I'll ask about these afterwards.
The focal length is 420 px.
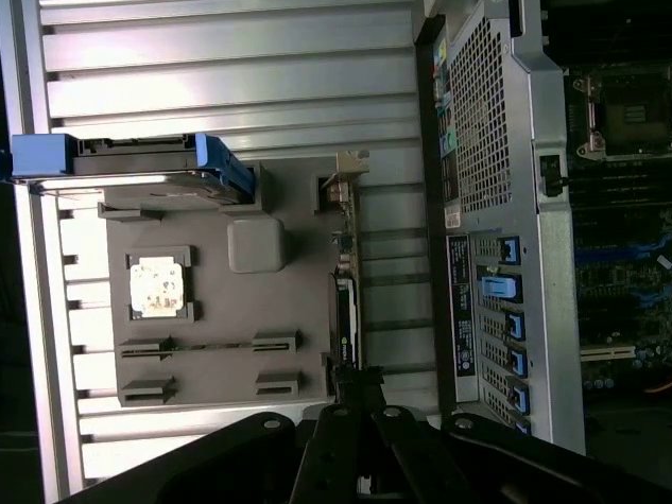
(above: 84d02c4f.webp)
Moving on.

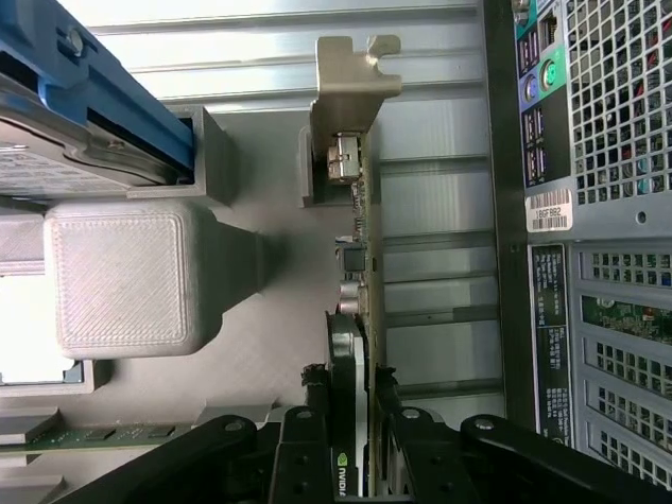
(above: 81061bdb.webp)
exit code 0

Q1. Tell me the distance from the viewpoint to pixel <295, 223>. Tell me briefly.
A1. The camera sees pixel <295, 223> at a depth of 8.5 inches.

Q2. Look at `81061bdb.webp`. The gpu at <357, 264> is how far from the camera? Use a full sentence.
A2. From the look of it, the gpu at <357, 264> is 6.0 inches from the camera.

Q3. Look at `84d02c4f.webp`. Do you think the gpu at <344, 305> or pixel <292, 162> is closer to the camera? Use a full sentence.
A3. Of the gpu at <344, 305> and pixel <292, 162>, the camera is closer to the gpu at <344, 305>.

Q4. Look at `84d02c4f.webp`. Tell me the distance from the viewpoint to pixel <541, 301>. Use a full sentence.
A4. The estimated depth of pixel <541, 301> from the camera is 7.9 inches.

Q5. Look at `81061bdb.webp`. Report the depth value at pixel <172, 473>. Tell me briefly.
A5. The camera is separated from pixel <172, 473> by 3.2 inches.

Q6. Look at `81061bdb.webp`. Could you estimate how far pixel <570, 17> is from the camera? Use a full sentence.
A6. From the look of it, pixel <570, 17> is 6.4 inches from the camera.

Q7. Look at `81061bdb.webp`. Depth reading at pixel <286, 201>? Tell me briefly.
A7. The distance from the camera to pixel <286, 201> is 8.5 inches.

